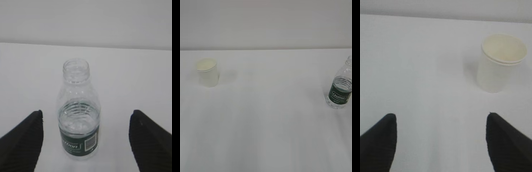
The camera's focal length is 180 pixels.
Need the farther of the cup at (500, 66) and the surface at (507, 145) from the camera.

the cup at (500, 66)

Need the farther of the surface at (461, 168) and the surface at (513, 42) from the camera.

the surface at (513, 42)

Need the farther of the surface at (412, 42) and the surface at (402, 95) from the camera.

the surface at (412, 42)

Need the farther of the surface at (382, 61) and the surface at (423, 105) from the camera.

the surface at (382, 61)

